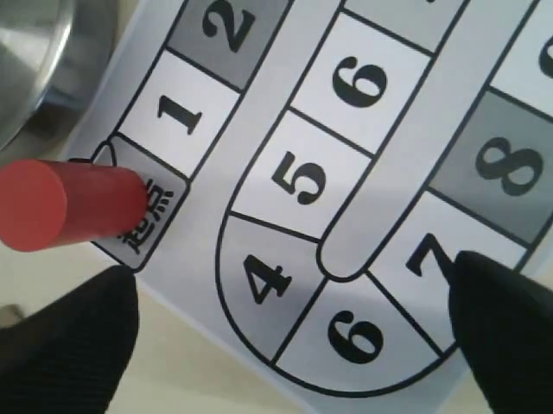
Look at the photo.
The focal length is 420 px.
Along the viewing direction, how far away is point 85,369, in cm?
9.3 cm
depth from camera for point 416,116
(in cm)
17.7 cm
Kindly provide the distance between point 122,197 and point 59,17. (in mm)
74 mm
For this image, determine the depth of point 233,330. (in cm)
19.5 cm
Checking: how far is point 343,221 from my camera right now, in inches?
7.2 in
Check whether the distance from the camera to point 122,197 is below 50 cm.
yes
